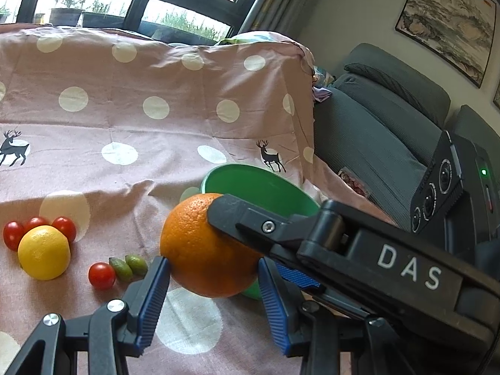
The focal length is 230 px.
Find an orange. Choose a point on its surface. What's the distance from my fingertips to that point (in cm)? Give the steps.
Where the fingertips would meet: at (217, 264), depth ≈ 13.1 cm
Orange: at (209, 264), depth ≈ 10.8 cm
Ahead = object depth − fingertip depth = 10.8 − 13.1 = -2.3 cm
Right of the fingertips ≈ -0.4 cm
Down from the fingertips ≈ -0.6 cm
Straight-line distance = √(ahead² + right² + down²) = √((-2.3)² + (-0.4)² + (-0.6)²) = 2.4 cm
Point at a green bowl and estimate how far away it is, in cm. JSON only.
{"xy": [259, 186], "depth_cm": 34.6}
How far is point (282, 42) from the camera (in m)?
0.566
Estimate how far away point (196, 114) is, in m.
0.532
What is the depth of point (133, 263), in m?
0.213
